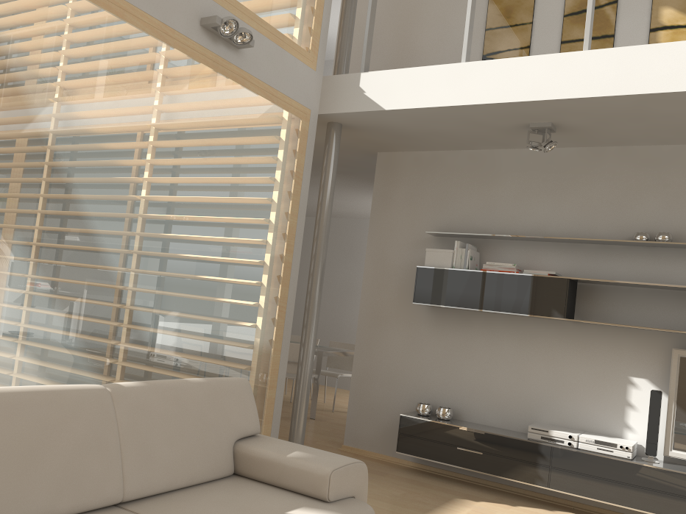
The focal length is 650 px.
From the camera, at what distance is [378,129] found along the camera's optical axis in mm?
5233

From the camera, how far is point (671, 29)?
4.86 meters

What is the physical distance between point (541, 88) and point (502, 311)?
5.44 ft

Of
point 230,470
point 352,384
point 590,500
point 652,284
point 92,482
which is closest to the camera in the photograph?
point 92,482

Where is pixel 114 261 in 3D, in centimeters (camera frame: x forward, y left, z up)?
(345, 121, -2)

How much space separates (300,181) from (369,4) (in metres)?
1.46

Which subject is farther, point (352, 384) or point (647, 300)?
point (352, 384)

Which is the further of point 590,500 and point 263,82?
point 590,500

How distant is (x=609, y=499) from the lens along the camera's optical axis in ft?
14.4

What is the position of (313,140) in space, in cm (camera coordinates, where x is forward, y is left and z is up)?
(499, 23, 89)

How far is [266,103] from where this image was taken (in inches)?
176

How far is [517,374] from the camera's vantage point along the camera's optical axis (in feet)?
16.7

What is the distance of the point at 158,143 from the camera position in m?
3.66

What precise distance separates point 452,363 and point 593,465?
1339 millimetres

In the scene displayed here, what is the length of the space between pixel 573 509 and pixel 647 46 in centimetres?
318

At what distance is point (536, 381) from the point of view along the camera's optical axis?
502cm

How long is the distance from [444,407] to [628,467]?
1430 millimetres

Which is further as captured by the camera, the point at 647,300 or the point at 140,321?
the point at 647,300

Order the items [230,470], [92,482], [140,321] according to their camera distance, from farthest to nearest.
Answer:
[140,321] > [230,470] > [92,482]

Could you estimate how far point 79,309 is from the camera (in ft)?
10.7

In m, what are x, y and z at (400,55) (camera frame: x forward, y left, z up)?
(6.00, -0.52, 1.84)

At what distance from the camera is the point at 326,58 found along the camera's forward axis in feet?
36.3

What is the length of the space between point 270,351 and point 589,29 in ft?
9.84
